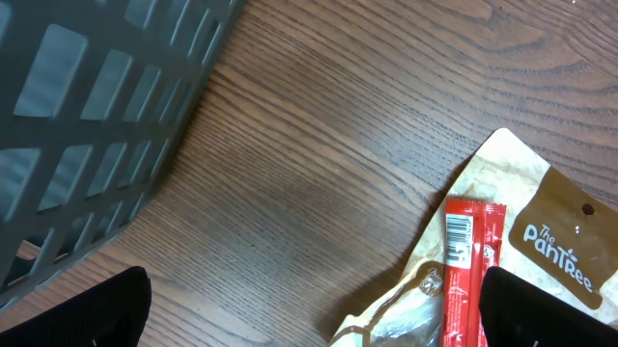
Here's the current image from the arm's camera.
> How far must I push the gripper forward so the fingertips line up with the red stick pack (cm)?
9.1cm.
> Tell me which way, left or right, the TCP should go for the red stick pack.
Right.
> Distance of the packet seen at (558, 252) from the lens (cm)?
19.6cm.
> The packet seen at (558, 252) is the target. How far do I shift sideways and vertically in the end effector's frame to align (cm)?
Right by 15.8cm, then down by 5.8cm.
